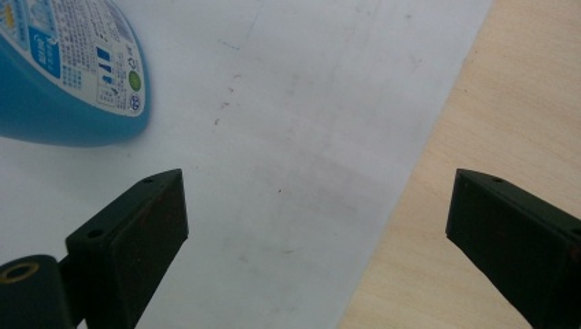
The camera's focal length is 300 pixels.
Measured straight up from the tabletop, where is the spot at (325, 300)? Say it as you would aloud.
two centimetres
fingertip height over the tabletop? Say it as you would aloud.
eight centimetres
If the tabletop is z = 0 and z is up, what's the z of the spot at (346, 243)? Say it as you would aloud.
two centimetres
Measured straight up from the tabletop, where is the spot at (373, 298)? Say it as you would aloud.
zero centimetres
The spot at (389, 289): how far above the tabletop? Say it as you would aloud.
zero centimetres
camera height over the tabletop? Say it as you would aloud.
nineteen centimetres
